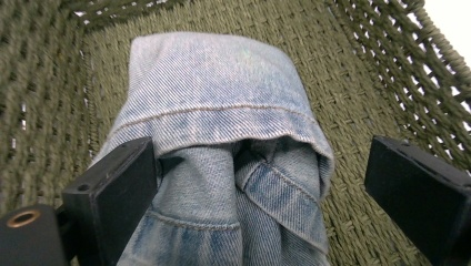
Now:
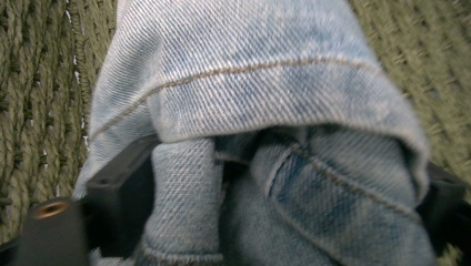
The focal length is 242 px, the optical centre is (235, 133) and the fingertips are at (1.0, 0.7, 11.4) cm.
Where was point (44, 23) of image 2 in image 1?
[66, 62]
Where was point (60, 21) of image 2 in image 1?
[76, 59]
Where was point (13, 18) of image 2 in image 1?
[48, 59]
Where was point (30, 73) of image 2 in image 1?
[57, 100]
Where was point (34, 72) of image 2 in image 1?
[59, 99]
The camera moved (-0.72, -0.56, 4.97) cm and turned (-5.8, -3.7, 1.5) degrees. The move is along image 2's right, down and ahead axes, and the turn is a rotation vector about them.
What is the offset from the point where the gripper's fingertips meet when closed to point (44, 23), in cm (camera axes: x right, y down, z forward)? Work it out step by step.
Match in image 1: (66, 62)
Lens distortion: small
Without the rotation = (66, 62) rotated by (5.8, 3.7, -1.5) degrees = (81, 42)
Shift in x = 81 - 44 = 37 px
Pixels from centre = 81 - 235 = -154 px
Depth = (focal length * move right - pixels from centre * move ahead) / shift = (242 * (-0.72) - (-154) * 4.97) / 37 = (-174.24 - (-765.38)) / 37 = 591.14 / 37 = 16.0 cm
Right of the camera ≈ -12.8 cm
Down from the camera ≈ -7.3 cm
Offset = (right, down, depth) - fingertips = (-12.8, -7.3, 16.0) - (1.0, 0.7, 11.4) = (-13.8, -8.0, 4.6) cm
If I closed now, would that point be between the fingertips? no
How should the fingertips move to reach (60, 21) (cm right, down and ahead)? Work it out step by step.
Match in image 1: (76, 59)
Lens distortion: small
Without the rotation = (76, 59) rotated by (5.8, 3.7, -1.5) degrees = (90, 39)
Shift in x = 90 - 60 = 30 px
Pixels from centre = 90 - 235 = -145 px
Depth = (focal length * move right - pixels from centre * move ahead) / shift = (242 * (-0.72) - (-145) * 4.97) / 30 = (-174.24 - (-720.65)) / 30 = 546.41 / 30 = 18.2 cm
Right of the camera ≈ -13.3 cm
Down from the camera ≈ -8.5 cm
Offset = (right, down, depth) - fingertips = (-13.3, -8.5, 18.2) - (1.0, 0.7, 11.4) = (-14.3, -9.2, 6.8) cm
If I closed now, would that point be between the fingertips? no
